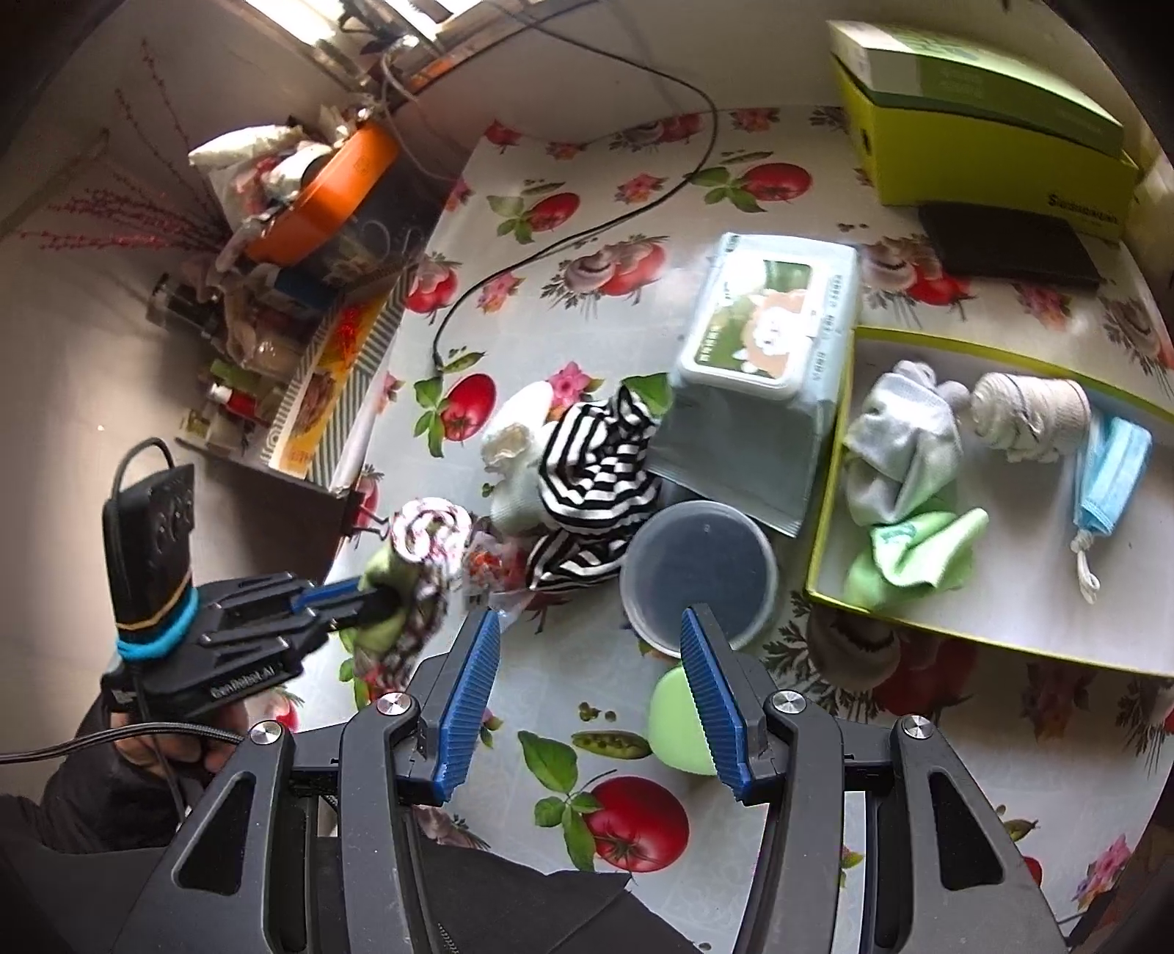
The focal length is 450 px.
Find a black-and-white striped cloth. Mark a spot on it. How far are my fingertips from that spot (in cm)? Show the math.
Where the fingertips would meet: pixel (590, 622), depth ≈ 12.9 cm
Black-and-white striped cloth: pixel (596, 488), depth ≈ 24.5 cm
Ahead = object depth − fingertip depth = 24.5 − 12.9 = 11.6 cm
Right of the fingertips ≈ 0.5 cm
Down from the fingertips ≈ -4.2 cm
Straight-line distance = √(ahead² + right² + down²) = √(11.6² + 0.5² + (-4.2)²) = 12.3 cm
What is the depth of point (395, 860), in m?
0.04
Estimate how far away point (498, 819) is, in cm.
25.8
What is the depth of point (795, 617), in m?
0.22
